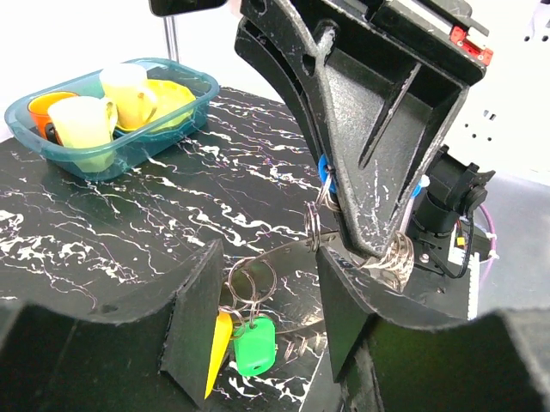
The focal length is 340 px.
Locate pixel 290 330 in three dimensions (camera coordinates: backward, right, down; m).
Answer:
(-0.423, 0.019, 0.153)

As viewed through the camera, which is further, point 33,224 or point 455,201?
point 33,224

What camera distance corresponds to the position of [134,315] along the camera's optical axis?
0.070 metres

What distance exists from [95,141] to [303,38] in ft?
1.729

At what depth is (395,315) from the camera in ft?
0.240

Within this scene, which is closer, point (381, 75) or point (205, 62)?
point (381, 75)

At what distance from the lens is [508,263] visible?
20.82 inches

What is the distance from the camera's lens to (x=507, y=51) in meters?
0.383

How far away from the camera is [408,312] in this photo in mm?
76

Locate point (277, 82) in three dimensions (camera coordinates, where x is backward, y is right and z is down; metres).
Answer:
(-0.159, 0.000, -0.060)

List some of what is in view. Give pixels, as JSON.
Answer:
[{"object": "green tag", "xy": [256, 343]}, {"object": "yellow tag", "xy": [217, 348]}]

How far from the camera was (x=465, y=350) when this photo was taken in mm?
41

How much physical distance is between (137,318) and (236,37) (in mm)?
138

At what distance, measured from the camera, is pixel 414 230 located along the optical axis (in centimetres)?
54.8

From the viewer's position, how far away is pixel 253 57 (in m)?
0.159

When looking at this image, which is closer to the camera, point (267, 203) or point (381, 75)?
point (381, 75)

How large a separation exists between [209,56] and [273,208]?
0.558m

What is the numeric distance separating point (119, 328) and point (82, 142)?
0.579m
